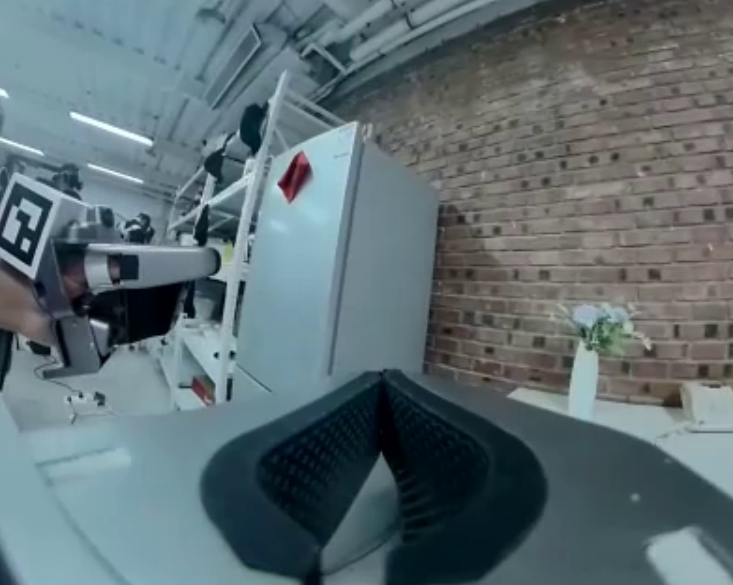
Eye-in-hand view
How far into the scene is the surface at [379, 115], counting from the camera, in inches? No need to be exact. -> 62
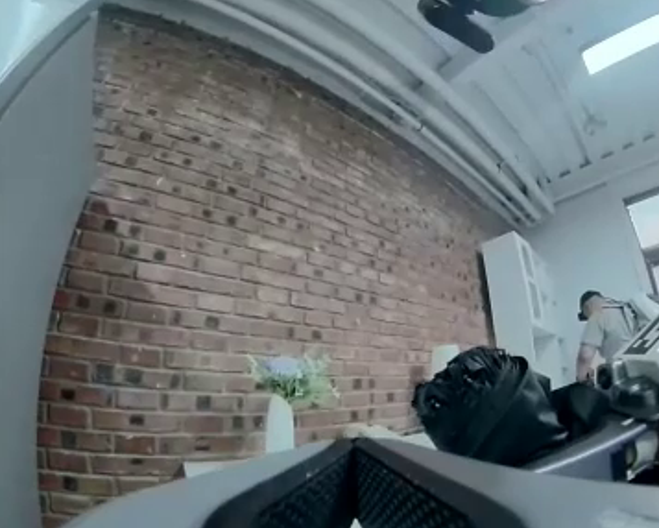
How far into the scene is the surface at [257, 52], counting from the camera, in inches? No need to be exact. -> 52
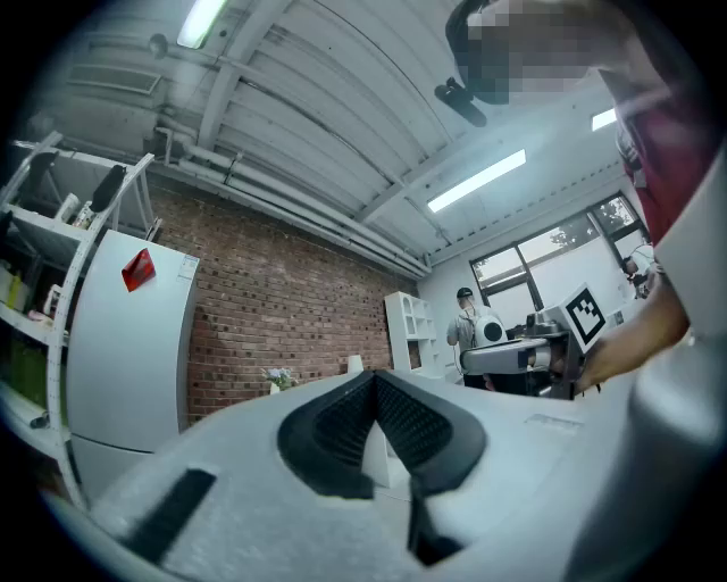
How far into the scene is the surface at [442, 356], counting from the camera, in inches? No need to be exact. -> 108
